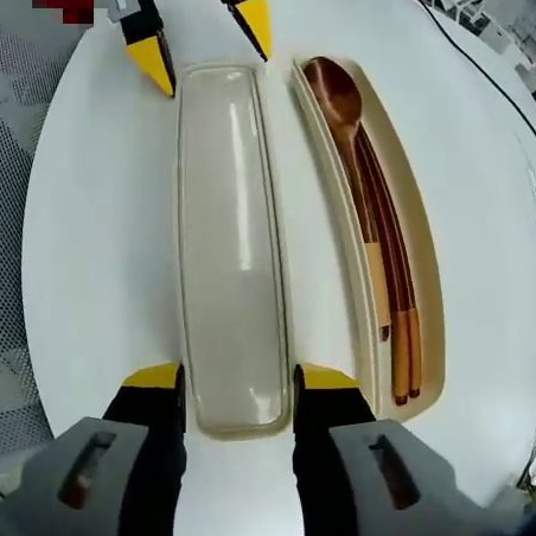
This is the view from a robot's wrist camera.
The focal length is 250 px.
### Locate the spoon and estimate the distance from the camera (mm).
(338, 91), 126 mm

